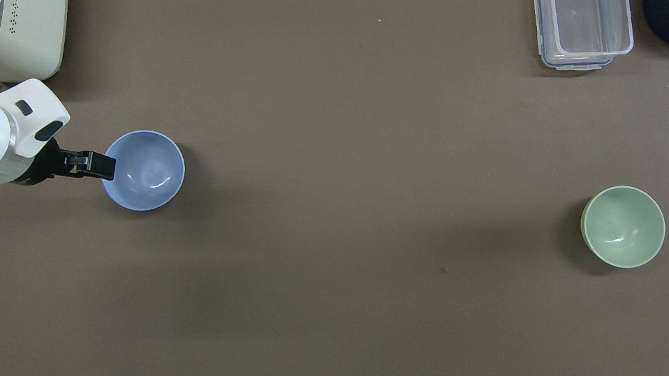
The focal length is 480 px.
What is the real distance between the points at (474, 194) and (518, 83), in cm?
22.2
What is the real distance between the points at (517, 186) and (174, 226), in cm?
61.0
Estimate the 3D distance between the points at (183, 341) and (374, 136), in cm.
48.4
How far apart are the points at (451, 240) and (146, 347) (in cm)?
55.3
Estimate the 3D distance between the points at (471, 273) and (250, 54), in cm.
56.1
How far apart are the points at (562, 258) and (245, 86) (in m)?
0.64
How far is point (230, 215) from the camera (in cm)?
84.4
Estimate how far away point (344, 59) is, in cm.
88.1
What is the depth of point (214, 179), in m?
0.85
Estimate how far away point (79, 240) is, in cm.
84.0
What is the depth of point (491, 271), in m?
0.84
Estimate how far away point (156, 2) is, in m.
0.89
